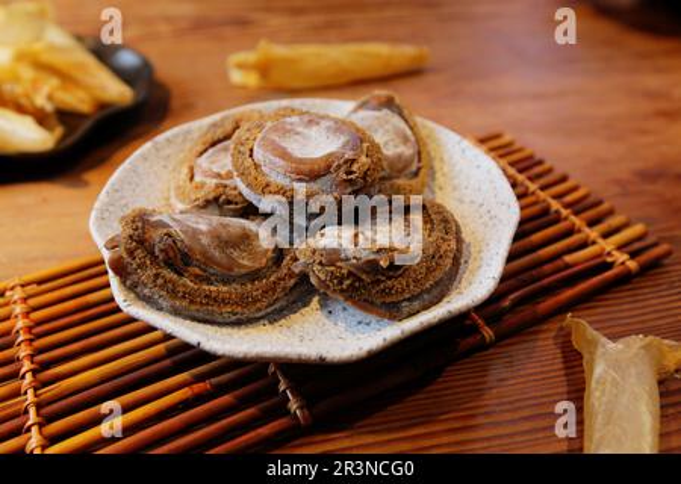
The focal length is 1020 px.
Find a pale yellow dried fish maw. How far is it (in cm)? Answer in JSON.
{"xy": [321, 64], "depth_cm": 70.0}
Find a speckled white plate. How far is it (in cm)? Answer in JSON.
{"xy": [320, 312], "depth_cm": 44.6}
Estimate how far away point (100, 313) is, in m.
0.47
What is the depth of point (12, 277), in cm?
50.1
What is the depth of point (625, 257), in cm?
50.9
